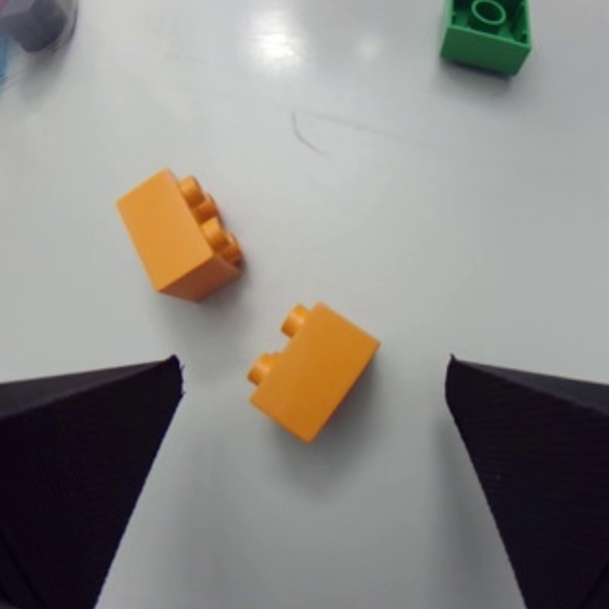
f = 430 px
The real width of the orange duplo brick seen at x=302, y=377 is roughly 0.017 m.
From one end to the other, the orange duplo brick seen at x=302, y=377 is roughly 0.029 m.
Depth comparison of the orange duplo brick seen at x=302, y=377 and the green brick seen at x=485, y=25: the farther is the green brick.
